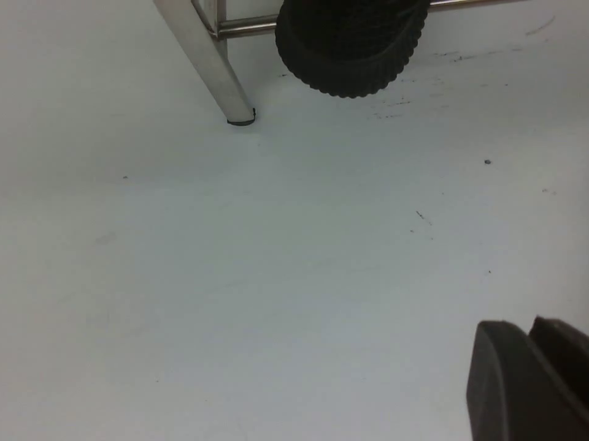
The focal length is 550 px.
Give me the depth of pixel (452, 122). Answer in m. Number only. Answer: 0.424
How far from the camera would you say pixel (508, 114) is? Answer in m. Number only. Answer: 0.419
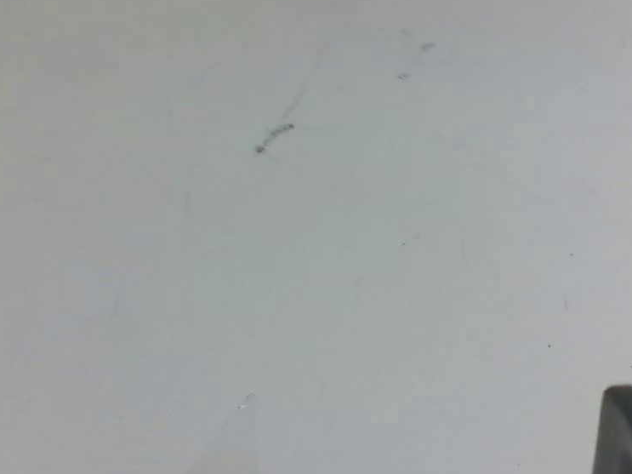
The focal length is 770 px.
Give me the depth of pixel (381, 395). Answer in m. Number only. Answer: 0.280
How far from the camera would you say pixel (289, 197) is? Answer in m. Number only. Answer: 0.292
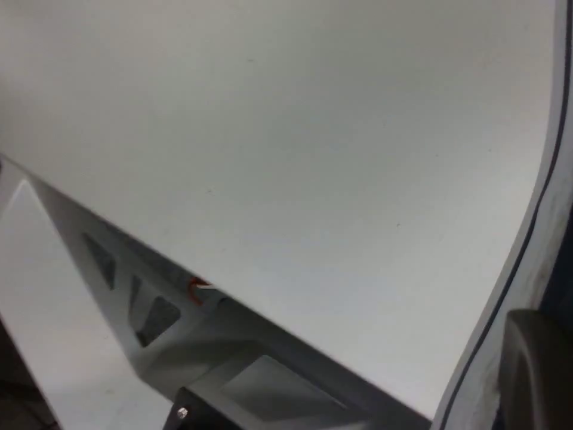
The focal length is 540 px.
Give me the depth of pixel (175, 57). Answer in m. Number only. Answer: 0.393
How far from the camera would you say pixel (274, 180) is? Answer in m. Number only. Answer: 0.358
